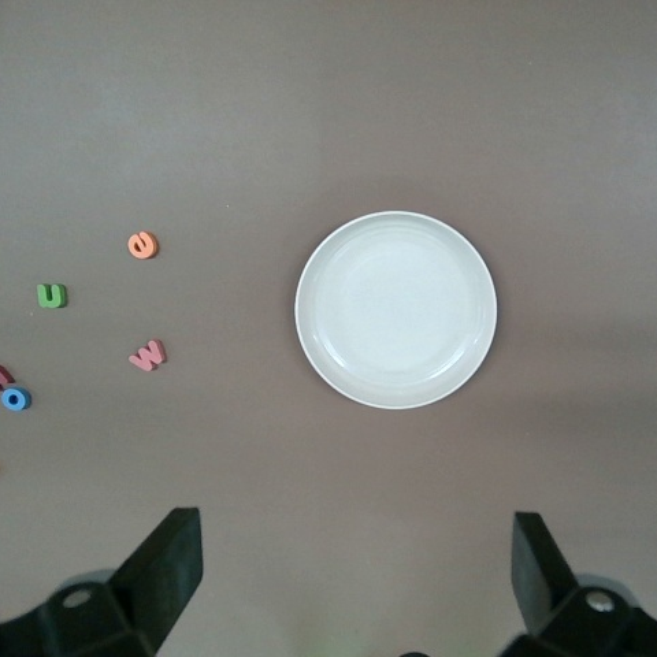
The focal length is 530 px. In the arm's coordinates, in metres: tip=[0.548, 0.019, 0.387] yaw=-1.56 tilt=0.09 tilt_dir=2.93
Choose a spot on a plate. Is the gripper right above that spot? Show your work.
Plate: pixel (397, 294)
Going straight down, the gripper lands at: (388, 314)
Offset right in the image ≈ 0.009 m
Offset up in the image ≈ 0.020 m
Image right, in the arm's axes = (cos(yaw), sin(yaw)) = (cos(-1.56), sin(-1.56)) = (0.011, -1.000)
Image up, in the arm's axes = (-sin(yaw), cos(yaw)) = (1.000, 0.011)
Move = offset right * image right + offset up * image up = 0.009 * (0.011, -1.000) + 0.020 * (1.000, 0.011) = (0.020, -0.009) m
Target = tip + move = (0.548, 0.019) + (0.020, -0.009) = (0.568, 0.010) m
Length of the move = sqrt(0.020^2 + (-0.009)^2) = 0.022 m
Lined up (within 0.02 m)? 0.022 >= 0.02, so no
